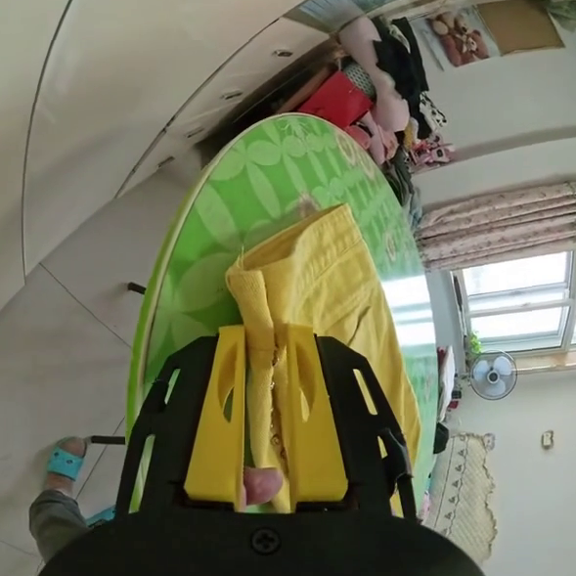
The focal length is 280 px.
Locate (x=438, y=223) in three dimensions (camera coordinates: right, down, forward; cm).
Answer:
(115.0, -51.7, 194.0)

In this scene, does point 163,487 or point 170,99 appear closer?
point 163,487

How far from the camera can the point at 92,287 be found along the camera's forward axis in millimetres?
805

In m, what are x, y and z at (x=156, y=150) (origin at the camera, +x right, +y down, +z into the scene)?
(-0.388, -0.443, 0.743)

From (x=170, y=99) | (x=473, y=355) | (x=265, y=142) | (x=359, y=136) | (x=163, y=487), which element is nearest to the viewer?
(x=163, y=487)

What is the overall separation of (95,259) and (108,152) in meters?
0.498

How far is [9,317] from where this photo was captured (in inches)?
21.72

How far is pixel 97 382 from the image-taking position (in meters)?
0.744

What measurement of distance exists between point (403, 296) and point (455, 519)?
3.151 meters

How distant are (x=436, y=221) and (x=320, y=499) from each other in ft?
7.454

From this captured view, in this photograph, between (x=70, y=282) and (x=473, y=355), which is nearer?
(x=70, y=282)

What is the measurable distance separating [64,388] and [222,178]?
87.5cm

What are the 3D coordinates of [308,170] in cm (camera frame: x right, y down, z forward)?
(3.1, -16.2, 36.6)

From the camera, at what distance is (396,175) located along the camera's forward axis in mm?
1621

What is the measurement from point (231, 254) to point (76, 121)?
337mm

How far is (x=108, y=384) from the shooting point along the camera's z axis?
2.537ft

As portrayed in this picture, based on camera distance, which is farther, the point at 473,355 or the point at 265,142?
the point at 473,355

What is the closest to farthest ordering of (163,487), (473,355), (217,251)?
1. (163,487)
2. (217,251)
3. (473,355)

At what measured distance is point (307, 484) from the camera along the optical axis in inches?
2.29

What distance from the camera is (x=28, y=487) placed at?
43.5 centimetres

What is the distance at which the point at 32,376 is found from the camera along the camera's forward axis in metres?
0.572

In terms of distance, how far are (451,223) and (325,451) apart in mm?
2255

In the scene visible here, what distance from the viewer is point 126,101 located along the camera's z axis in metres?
0.357
